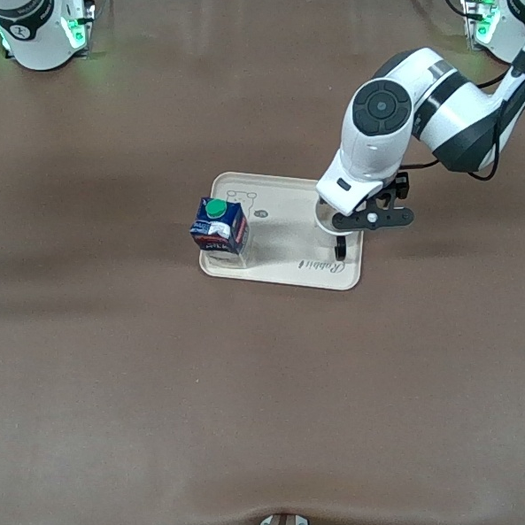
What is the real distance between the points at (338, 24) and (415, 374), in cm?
77.7
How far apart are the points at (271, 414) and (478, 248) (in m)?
0.499
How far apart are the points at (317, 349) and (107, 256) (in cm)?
44.2
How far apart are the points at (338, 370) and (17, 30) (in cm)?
91.8
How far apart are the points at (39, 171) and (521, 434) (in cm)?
104.5
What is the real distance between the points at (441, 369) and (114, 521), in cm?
61.3
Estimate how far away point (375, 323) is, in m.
1.070
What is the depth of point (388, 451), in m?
0.994
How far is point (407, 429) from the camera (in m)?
1.006
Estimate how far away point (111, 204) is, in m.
1.170
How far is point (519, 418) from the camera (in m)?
1.010
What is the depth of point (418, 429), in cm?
100.7
